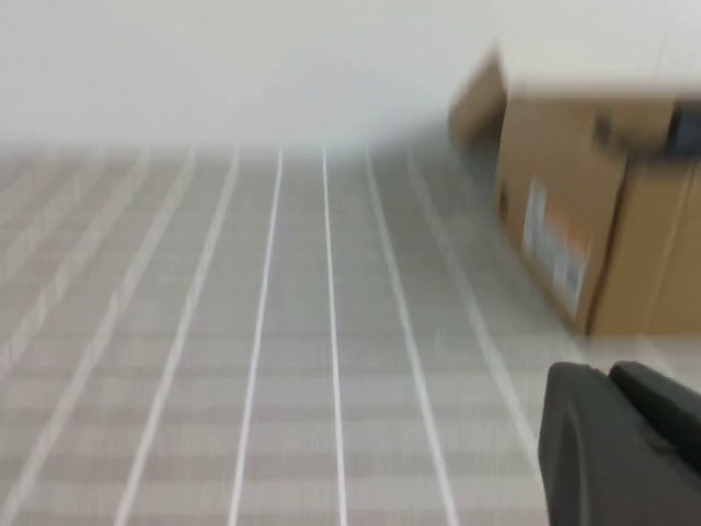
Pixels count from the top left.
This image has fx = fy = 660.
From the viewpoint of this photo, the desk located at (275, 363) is 40 cm away.
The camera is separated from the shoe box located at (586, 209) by 41 cm.
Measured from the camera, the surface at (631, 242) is 38 cm away.
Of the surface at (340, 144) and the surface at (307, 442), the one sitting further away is the surface at (340, 144).
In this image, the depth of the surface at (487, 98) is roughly 60 cm.
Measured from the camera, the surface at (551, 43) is 70 cm away.
